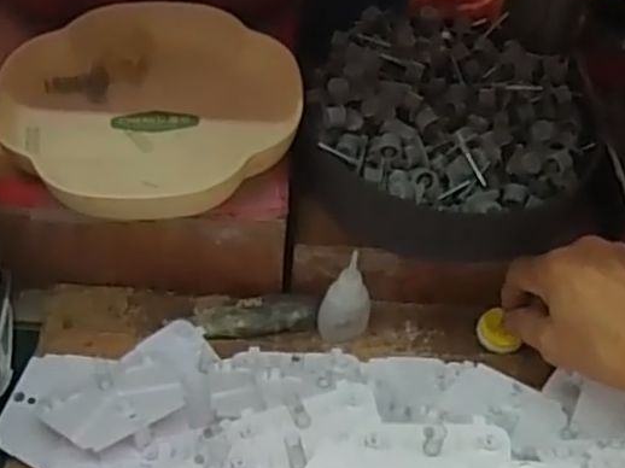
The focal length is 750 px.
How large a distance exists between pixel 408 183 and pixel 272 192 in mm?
89

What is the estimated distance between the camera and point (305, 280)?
1.768ft

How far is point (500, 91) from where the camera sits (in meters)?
0.548

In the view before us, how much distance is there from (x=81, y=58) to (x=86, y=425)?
0.887 ft

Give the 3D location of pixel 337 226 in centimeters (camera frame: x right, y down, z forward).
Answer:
(1.7, -0.5, 52.2)

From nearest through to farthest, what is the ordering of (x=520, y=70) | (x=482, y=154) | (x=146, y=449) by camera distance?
(x=146, y=449) < (x=482, y=154) < (x=520, y=70)

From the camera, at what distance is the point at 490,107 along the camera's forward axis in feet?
1.786

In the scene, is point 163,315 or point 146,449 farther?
point 163,315

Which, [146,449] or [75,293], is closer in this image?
[146,449]

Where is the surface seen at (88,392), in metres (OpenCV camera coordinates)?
(-0.136, 0.096, 0.456)

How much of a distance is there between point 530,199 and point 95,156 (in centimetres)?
29.0

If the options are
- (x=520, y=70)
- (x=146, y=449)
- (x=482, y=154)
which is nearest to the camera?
(x=146, y=449)

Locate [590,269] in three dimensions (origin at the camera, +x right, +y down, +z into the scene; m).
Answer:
(0.159, 0.020, 0.436)

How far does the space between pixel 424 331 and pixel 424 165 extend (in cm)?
12.5

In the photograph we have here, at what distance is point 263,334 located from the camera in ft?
1.737

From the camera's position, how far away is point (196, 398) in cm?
47.0

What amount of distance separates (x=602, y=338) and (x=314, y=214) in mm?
205

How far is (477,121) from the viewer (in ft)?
1.742

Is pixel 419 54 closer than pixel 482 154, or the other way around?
pixel 482 154

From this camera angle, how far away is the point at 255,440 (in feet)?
1.357

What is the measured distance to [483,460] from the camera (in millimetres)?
392

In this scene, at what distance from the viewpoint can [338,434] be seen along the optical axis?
0.398 meters

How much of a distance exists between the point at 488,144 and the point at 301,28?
222 mm
